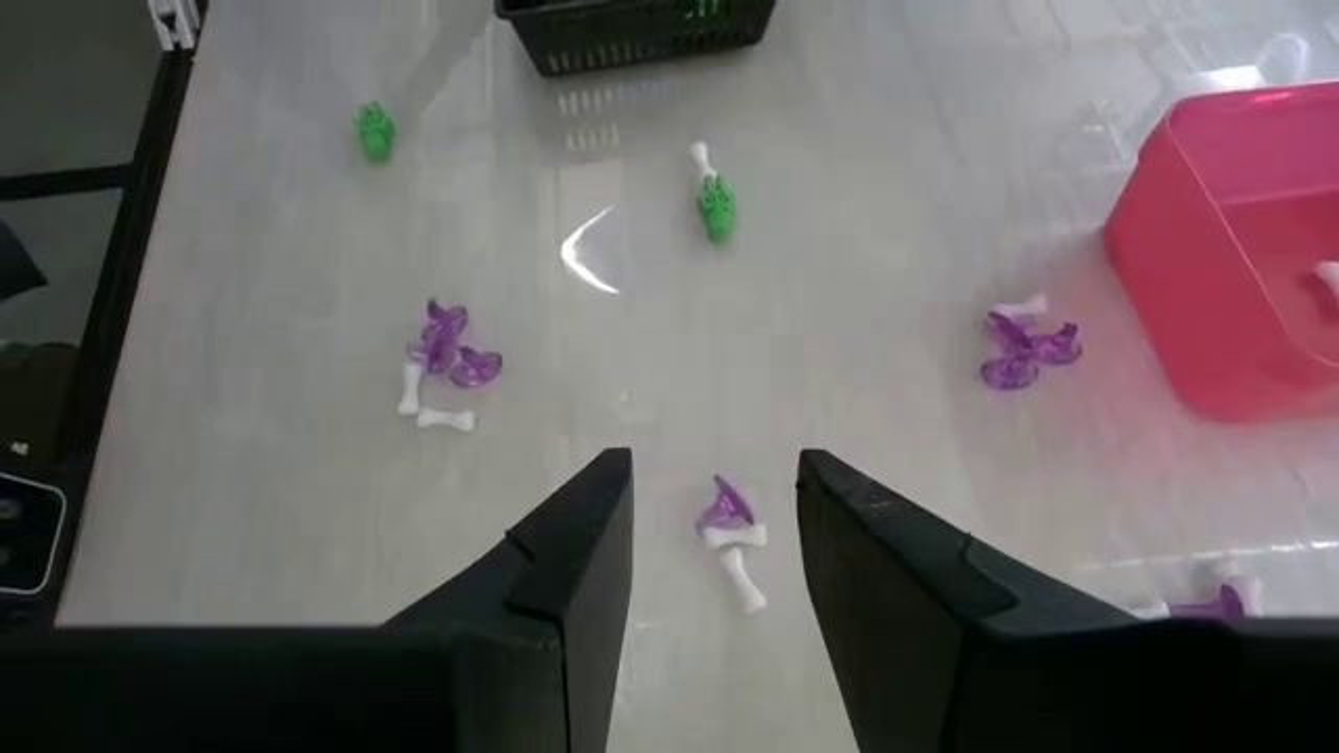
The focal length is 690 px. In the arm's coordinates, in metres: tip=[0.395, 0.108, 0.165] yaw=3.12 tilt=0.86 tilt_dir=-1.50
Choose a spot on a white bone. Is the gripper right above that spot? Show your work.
White bone: at (733, 557)
Spot straight below the gripper: (739, 631)
Error right in the picture ≈ -0.001 m
Error up in the picture ≈ 0.027 m
Picture right, in the arm's axes = (cos(yaw), sin(yaw)) = (cos(3.12), sin(3.12)) = (-1.000, 0.022)
Picture up, in the arm's axes = (-sin(yaw), cos(yaw)) = (-0.022, -1.000)
Move = error right × picture right + error up × picture up = -0.001 × (-1.000, 0.022) + 0.027 × (-0.022, -1.000) = (0.000, -0.027) m
Target = tip + move = (0.395, 0.108) + (0.000, -0.027) = (0.395, 0.081) m
Length of the move = √(0.000² + (-0.027)²) = 0.027 m
Lined up (within 0.02 m)? 0.027 ≥ 0.02, so no
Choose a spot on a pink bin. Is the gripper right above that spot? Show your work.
Pink bin: at (1220, 233)
Spot straight below the gripper: (739, 631)
Error right in the picture ≈ 0.183 m
Error up in the picture ≈ 0.129 m
Picture right, in the arm's axes = (cos(yaw), sin(yaw)) = (cos(3.12), sin(3.12)) = (-1.000, 0.022)
Picture up, in the arm's axes = (-sin(yaw), cos(yaw)) = (-0.022, -1.000)
Move = error right × picture right + error up × picture up = 0.183 × (-1.000, 0.022) + 0.129 × (-0.022, -1.000) = (-0.186, -0.125) m
Target = tip + move = (0.395, 0.108) + (-0.186, -0.125) = (0.209, -0.017) m
Length of the move = √((-0.186)² + (-0.125)²) = 0.224 m
Lined up (within 0.02 m)? 0.224 ≥ 0.02, so no
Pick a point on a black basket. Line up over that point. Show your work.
Black basket: at (582, 34)
Spot straight below the gripper: (739, 631)
Error right in the picture ≈ -0.069 m
Error up in the picture ≈ 0.293 m
Picture right, in the arm's axes = (cos(yaw), sin(yaw)) = (cos(3.12), sin(3.12)) = (-1.000, 0.022)
Picture up, in the arm's axes = (-sin(yaw), cos(yaw)) = (-0.022, -1.000)
Move = error right × picture right + error up × picture up = -0.069 × (-1.000, 0.022) + 0.293 × (-0.022, -1.000) = (0.063, -0.295) m
Target = tip + move = (0.395, 0.108) + (0.063, -0.295) = (0.458, -0.187) m
Length of the move = √(0.063² + (-0.295)²) = 0.302 m
Already lined up (within 0.02 m)? 0.302 ≥ 0.02, so no
